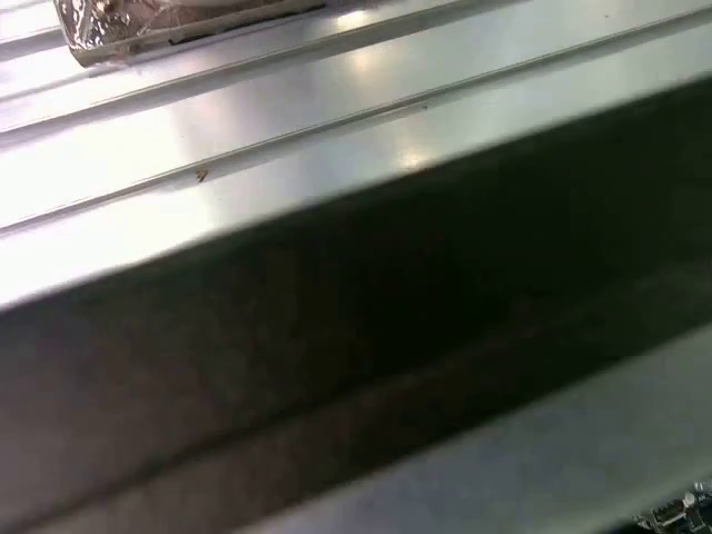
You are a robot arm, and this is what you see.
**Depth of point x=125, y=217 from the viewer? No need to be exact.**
Estimated at 0.19 m.

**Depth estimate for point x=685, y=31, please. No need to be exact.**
That's 0.23 m.

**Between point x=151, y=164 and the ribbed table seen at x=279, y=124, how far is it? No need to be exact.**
approx 0.06 m

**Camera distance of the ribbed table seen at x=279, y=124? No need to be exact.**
That's 0.20 m.

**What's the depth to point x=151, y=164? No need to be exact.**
Around 0.19 m.

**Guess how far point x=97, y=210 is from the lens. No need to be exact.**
It's 0.19 m away.

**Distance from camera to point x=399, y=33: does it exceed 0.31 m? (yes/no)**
no

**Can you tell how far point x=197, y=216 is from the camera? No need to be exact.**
The depth is 0.19 m.

